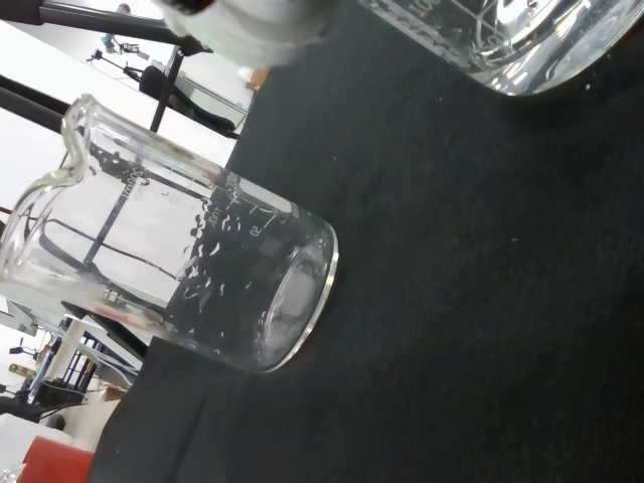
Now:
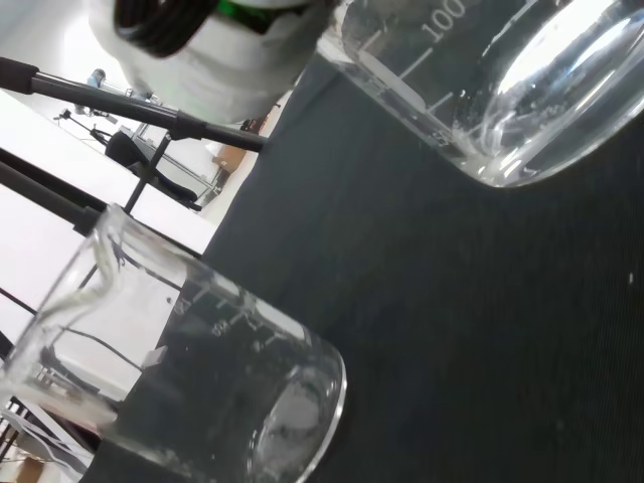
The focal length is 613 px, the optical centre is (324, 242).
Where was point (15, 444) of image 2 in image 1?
[96, 376]
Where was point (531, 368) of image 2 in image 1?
[493, 201]
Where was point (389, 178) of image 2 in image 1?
[381, 52]
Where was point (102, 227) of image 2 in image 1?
[71, 115]
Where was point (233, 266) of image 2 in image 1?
[250, 172]
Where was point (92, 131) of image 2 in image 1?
[124, 69]
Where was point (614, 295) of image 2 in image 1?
[570, 112]
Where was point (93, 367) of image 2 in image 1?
[78, 249]
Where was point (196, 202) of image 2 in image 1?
[235, 131]
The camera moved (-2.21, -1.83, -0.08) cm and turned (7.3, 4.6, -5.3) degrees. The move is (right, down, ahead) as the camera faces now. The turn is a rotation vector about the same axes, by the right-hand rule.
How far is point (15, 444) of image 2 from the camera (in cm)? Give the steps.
In image 1: (96, 376)
Lens distortion: small
Without the rotation = (96, 376) rotated by (-7.3, -4.6, 5.3) degrees = (13, 441)
Shift in y = 441 - 444 = -3 px, too small to triangulate
Estimated depth: about 330.0 cm
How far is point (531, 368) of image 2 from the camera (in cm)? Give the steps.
In image 1: (493, 201)
Lens distortion: small
Without the rotation = (493, 201) rotated by (-7.3, -4.6, 5.3) degrees = (441, 292)
Shift in x = 441 - 531 = -90 px
Pixels from centre = 441 - 324 = 117 px
Depth = (focal length * move right - pixels from centre * move ahead) / shift = (613 * (-2.21) - 117 * (-0.08)) / (-90) = (-1354.73 - (-9.36)) / (-90) = -1345.37 / (-90) = 14.9 cm
